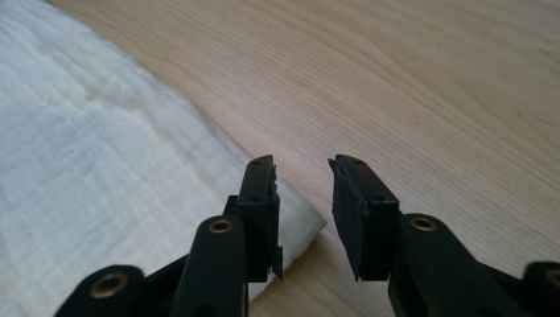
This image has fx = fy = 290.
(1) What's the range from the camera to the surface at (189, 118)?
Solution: 16.3 cm
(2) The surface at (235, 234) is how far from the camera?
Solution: 6.6 cm
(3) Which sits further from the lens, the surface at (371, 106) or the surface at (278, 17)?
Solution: the surface at (278, 17)
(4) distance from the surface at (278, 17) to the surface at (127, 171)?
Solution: 14.4 cm
